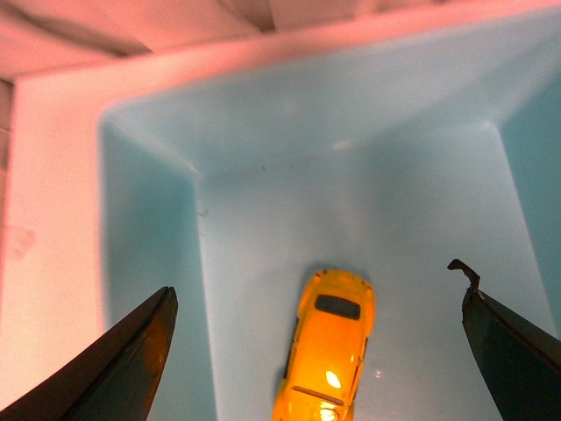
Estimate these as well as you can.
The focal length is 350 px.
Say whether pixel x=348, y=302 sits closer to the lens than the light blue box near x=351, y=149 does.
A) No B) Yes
B) Yes
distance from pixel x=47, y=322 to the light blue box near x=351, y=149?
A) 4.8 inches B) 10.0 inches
B) 10.0 inches
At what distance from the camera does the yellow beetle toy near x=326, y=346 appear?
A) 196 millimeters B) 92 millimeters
A) 196 millimeters
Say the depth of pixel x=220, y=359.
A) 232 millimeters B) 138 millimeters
A) 232 millimeters
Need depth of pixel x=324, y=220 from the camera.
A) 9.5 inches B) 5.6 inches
A) 9.5 inches
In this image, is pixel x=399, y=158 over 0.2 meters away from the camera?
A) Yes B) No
A) Yes
